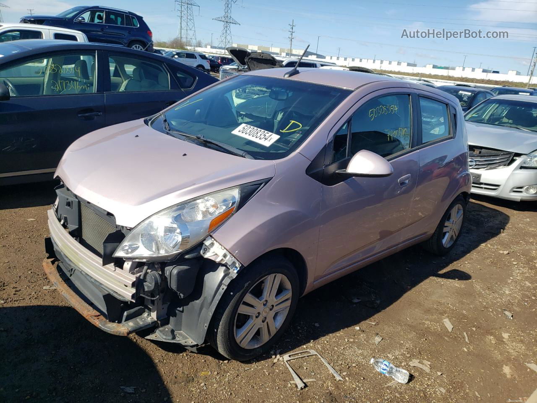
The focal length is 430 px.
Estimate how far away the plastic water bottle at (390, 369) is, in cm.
292.4
